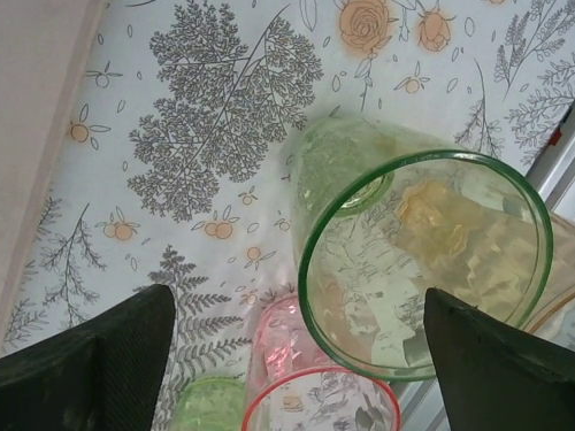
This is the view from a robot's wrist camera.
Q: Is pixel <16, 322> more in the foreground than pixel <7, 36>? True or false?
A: false
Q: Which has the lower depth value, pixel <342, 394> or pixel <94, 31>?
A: pixel <94, 31>
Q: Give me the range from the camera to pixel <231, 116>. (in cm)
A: 25.3 centimeters
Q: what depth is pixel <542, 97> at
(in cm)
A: 26.7 centimeters
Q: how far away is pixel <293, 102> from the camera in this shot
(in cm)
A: 25.4 centimeters
